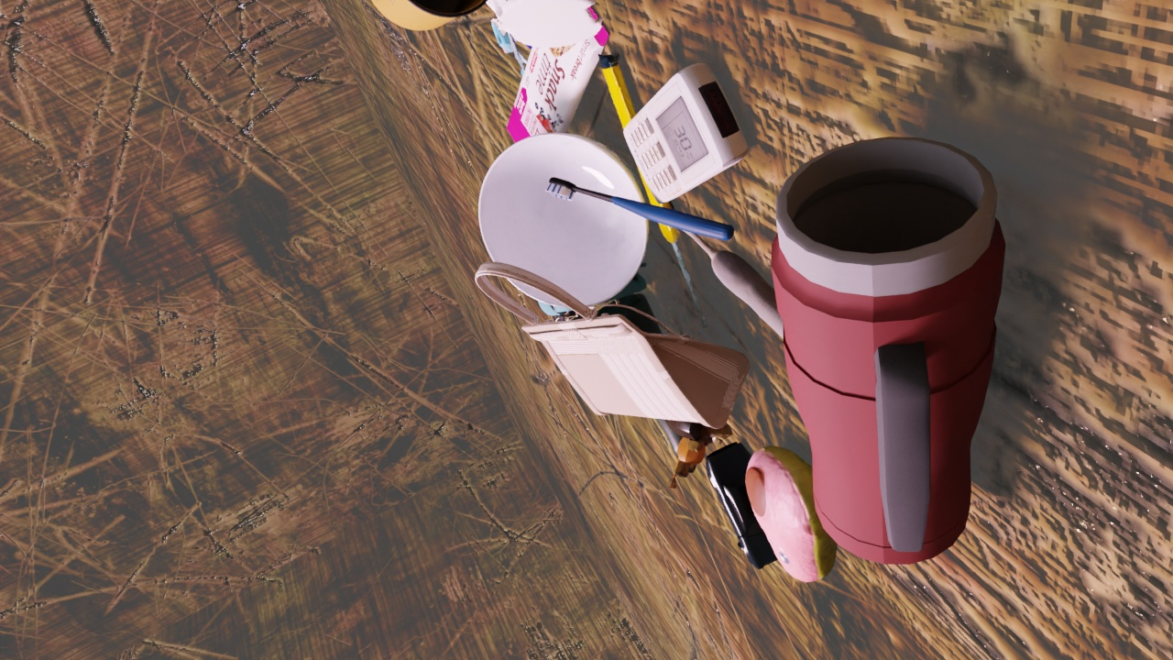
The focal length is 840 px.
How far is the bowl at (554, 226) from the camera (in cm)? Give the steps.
Edge pixels: (585, 137), (585, 305)
Real size across the line of sight ≈ 14.0 cm
Size in the image = 305 - 137 = 168 px
Depth = focal length * real size / size in the image = 840 * 14.0 / 168 = 70.0 cm
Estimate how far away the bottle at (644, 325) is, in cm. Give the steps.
Edge pixels: (603, 307), (675, 453)
Real size across the line of sight ≈ 16.0 cm
Size in the image = sqrt((675 - 603)^2 + (453 - 307)^2) = 163 px
Depth = focal length * real size / size in the image = 840 * 16.0 / 163 = 82.5 cm
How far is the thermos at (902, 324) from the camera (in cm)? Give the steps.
Edge pixels: (886, 138), (886, 563)
Real size across the line of sight ≈ 18.4 cm
Size in the image = 563 - 138 = 425 px
Depth = focal length * real size / size in the image = 840 * 18.4 / 425 = 36.4 cm
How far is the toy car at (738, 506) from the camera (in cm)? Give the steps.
Edge pixels: (728, 443), (757, 569)
Real size across the line of sight ≈ 11.3 cm
Size in the image = sqrt((757 - 728)^2 + (569 - 443)^2) = 129 px
Depth = focal length * real size / size in the image = 840 * 11.3 / 129 = 73.6 cm
